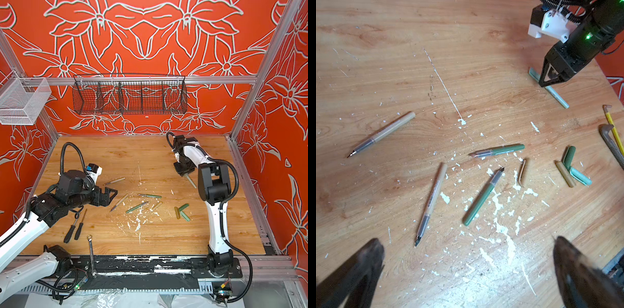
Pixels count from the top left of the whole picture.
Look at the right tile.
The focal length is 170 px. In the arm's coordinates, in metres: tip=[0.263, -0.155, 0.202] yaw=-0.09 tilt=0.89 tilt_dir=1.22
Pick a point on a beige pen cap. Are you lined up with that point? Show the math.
Beige pen cap: pixel (521, 173)
Spot straight below the gripper: (425, 232)
Gap right in the picture ≈ 0.181 m
Gap up in the picture ≈ 0.097 m
Picture right, in the arm's axes = (cos(yaw), sin(yaw)) = (cos(-0.09), sin(-0.09)) = (0.996, -0.090)
Picture up, in the arm's axes = (-sin(yaw), cos(yaw)) = (0.090, 0.996)
Move = gap right × picture right + gap up × picture up = 0.181 × (0.996, -0.090) + 0.097 × (0.090, 0.996) = (0.189, 0.080) m
Goal = tip + move = (0.263, -0.155) + (0.189, 0.080) = (0.452, -0.075) m
Length of the move = √(0.189² + 0.080²) = 0.205 m
Lined up (within 0.02 m)? 0.205 ≥ 0.02, so no
